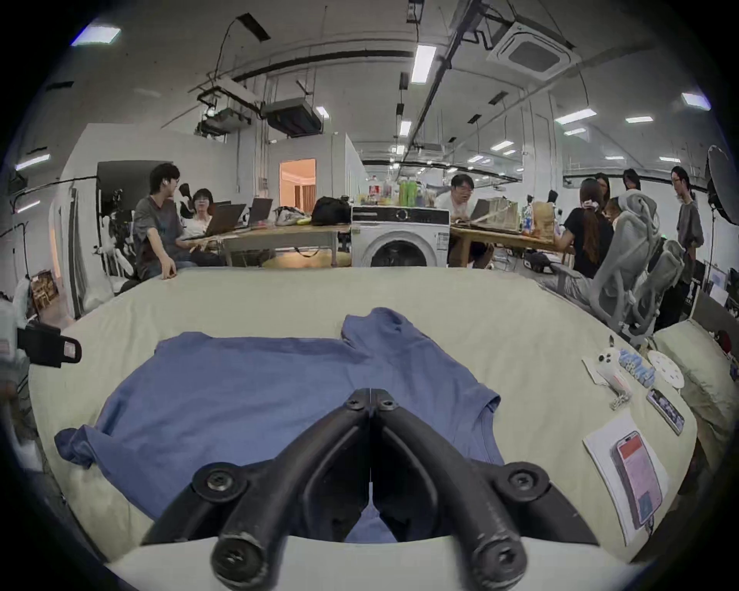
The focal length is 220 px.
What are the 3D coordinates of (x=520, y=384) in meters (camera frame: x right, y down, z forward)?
(0.247, 0.146, 0.283)

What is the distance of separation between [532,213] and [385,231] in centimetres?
104.3

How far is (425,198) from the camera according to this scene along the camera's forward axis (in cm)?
124.4

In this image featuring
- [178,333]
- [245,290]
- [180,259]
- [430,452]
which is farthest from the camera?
[180,259]

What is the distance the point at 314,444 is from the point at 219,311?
23.67 inches

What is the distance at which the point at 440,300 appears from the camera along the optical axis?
2.024 feet

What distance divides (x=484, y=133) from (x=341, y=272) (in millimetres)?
8785

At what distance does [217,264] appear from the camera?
4.416 ft

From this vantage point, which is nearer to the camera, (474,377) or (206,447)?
(206,447)

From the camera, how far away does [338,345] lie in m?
0.373

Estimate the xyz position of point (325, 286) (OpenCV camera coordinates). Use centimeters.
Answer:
(-14.9, -3.3, 73.1)

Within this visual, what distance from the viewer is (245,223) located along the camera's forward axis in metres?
1.316

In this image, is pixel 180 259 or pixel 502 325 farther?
pixel 180 259

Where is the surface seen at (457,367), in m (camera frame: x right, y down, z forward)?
(0.137, 0.111, 0.312)

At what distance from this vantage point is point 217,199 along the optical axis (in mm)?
4337

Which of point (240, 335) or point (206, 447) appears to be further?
point (240, 335)

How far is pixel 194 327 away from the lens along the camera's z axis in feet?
1.409

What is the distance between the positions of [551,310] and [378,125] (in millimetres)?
8523

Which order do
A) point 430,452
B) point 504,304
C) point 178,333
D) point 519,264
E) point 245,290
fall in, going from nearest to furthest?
point 430,452 < point 178,333 < point 504,304 < point 245,290 < point 519,264

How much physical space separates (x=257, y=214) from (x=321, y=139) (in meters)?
5.234

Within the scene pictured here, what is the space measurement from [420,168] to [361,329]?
8.412m

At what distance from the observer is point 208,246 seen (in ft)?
4.377

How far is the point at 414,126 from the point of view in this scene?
18.569ft
